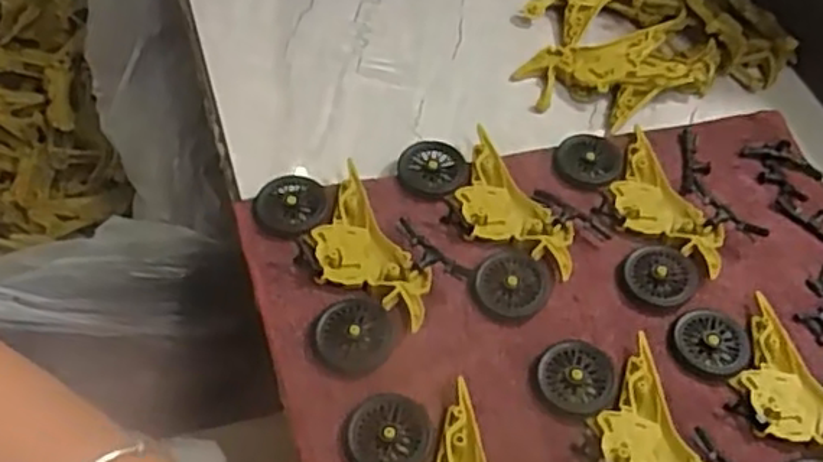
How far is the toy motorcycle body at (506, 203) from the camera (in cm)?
44.3
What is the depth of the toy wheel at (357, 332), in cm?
38.3
